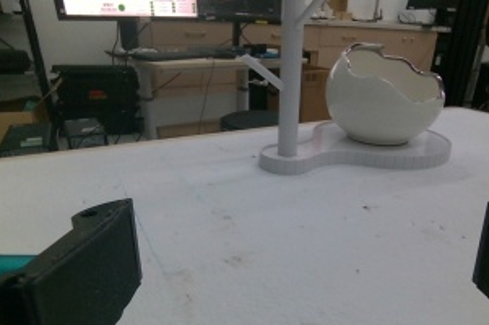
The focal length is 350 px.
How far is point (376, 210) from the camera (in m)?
0.291
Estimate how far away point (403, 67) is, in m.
0.447
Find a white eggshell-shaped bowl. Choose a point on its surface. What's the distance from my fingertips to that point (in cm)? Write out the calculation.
Where the fingertips would meet: at (301, 218), depth ≈ 11.4 cm
White eggshell-shaped bowl: at (384, 96), depth ≈ 36.1 cm
Forward = object depth − fingertip depth = 36.1 − 11.4 = 24.7 cm
Right of the fingertips ≈ 10.6 cm
Down from the fingertips ≈ -10.9 cm
Straight-line distance = √(forward² + right² + down²) = √(24.7² + 10.6² + (-10.9)²) = 29.0 cm
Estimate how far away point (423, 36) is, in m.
3.074
